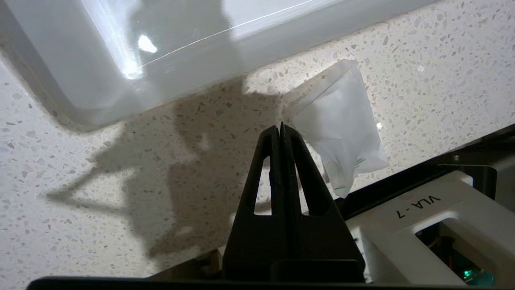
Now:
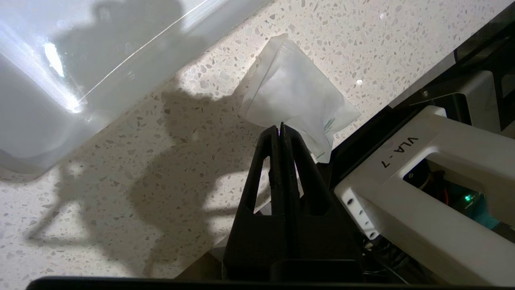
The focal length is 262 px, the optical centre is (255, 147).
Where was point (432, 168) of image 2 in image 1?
[442, 232]
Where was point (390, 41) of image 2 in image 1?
[452, 100]
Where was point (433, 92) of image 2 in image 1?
[464, 159]
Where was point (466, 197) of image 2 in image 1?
[466, 272]
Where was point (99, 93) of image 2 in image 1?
[155, 66]
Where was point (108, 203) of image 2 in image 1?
[144, 174]
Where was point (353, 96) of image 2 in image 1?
[400, 142]
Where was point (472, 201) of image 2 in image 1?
[472, 277]
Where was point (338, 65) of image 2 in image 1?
[397, 109]
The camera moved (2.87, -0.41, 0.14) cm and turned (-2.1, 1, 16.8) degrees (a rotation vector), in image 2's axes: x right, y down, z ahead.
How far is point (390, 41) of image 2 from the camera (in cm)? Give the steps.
Match in image 1: (452, 100)
Lens distortion: small
Corrected for the turn = (452, 100) rotated by (2.1, -1, -16.8) degrees = (424, 36)
Shift in x = 424 - 390 = 34 px
Pixels from centre = 424 - 255 = 169 px
Depth = (focal length * move right - pixels from centre * move ahead) / shift = (262 * 2.87 - 169 * 0.14) / 34 = (751.94 - 23.66) / 34 = 728.28 / 34 = 21.4 cm
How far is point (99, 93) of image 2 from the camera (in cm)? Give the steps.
Match in image 1: (155, 66)
Lens distortion: small
Corrected for the turn = (155, 66) rotated by (2.1, -1, -16.8) degrees = (128, 89)
Shift in x = 128 - 99 = 29 px
Pixels from centre = 128 - 255 = -127 px
Depth = (focal length * move right - pixels from centre * move ahead) / shift = (262 * 2.87 - (-127) * 0.14) / 29 = (751.94 - (-17.78)) / 29 = 769.72 / 29 = 26.5 cm
